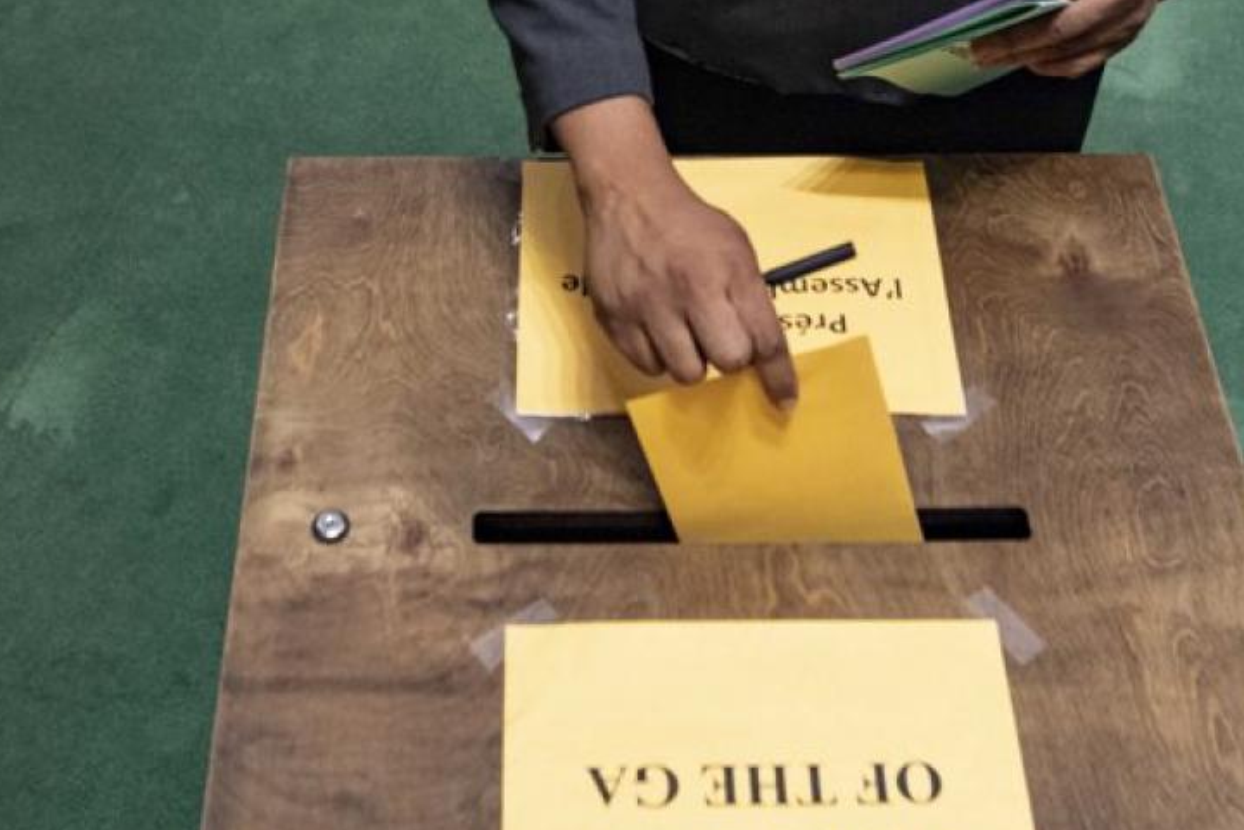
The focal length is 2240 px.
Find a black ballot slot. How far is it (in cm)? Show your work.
Location: (666, 533)
Endpoints: (474, 528), (1028, 523)
Apparent span = sqrt((1028 - 474)^2 + (528 - 523)^2) = 554 px
Physical span: about 27.0 cm
Depth = focal length * physical span / apparent span = 2240 * 27.0 / 554 = 109.2 cm
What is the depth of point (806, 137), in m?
1.358
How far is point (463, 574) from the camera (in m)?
1.049
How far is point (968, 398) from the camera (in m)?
1.120
